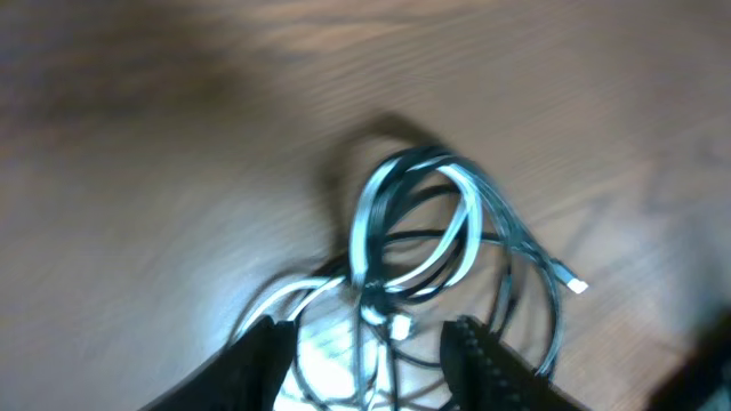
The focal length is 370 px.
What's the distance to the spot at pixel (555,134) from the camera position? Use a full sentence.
Seen from the camera, the spot at pixel (555,134) lies at a depth of 11.6 in.
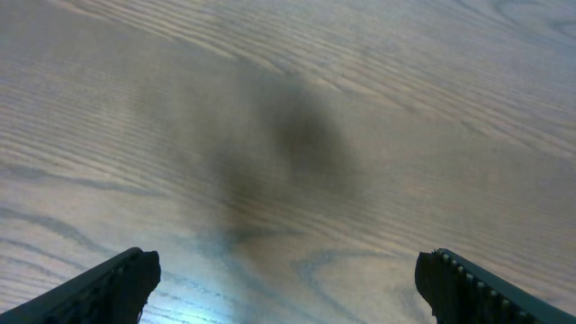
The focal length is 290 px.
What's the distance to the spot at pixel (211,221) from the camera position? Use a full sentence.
Seen from the camera, the spot at pixel (211,221) lies at a depth of 11.6 in.
